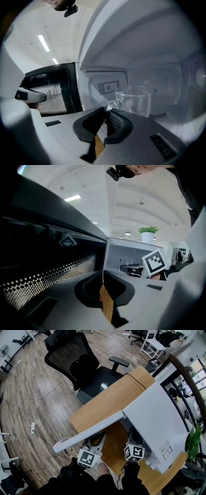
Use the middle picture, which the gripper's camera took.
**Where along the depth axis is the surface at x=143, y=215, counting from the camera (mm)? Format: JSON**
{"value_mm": 2836}

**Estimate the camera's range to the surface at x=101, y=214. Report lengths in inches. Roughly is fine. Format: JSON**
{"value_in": 165}

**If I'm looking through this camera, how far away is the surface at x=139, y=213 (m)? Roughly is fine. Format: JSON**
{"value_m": 2.83}

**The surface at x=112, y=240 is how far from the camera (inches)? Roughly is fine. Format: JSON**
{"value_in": 9}

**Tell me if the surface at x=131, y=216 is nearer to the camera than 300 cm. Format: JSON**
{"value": false}

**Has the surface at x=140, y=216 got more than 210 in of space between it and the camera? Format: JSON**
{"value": false}

